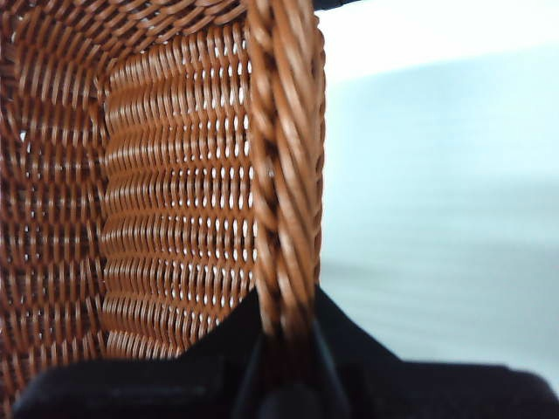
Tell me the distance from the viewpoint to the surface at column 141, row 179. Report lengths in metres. 0.226 metres, roughly.
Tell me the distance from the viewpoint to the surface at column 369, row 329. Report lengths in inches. Roughly 11.9 inches.
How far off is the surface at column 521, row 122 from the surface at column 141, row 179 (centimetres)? It comes to 27.5 centimetres.
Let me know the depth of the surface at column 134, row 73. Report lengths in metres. Around 0.228 metres.
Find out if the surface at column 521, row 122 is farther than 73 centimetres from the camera No
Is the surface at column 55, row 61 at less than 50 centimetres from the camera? Yes
